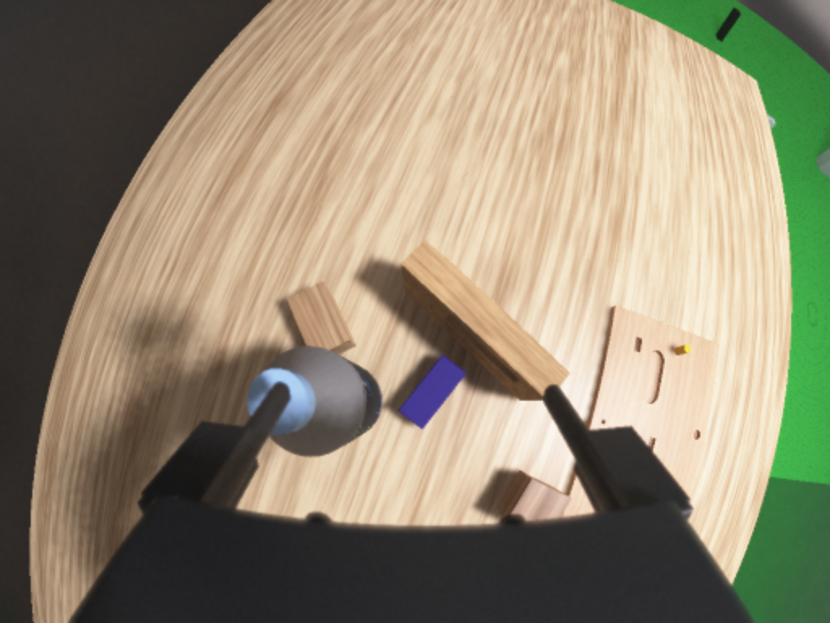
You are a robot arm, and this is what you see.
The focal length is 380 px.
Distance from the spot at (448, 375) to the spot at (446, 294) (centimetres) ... 7 centimeters
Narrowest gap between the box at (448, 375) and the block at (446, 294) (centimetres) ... 2 centimeters
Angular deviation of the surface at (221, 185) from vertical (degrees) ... 90°
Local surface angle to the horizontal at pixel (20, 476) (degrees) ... 90°
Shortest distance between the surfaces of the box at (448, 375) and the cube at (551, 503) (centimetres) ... 9 centimeters
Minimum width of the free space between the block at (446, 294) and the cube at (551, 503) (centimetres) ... 6 centimeters
